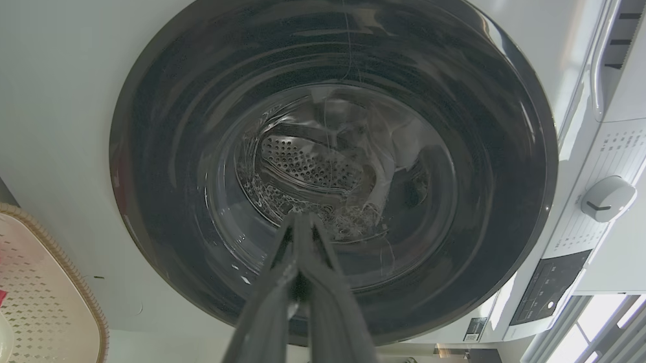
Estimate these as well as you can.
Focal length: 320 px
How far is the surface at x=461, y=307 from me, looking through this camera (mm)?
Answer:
397 mm
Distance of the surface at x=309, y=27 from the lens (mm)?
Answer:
286 mm
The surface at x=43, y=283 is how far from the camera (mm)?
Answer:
373 mm
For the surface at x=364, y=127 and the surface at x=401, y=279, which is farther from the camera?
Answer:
the surface at x=401, y=279
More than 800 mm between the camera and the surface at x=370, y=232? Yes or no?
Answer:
no
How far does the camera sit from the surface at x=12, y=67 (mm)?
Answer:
329 mm
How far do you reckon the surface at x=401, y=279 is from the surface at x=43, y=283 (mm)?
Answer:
485 mm
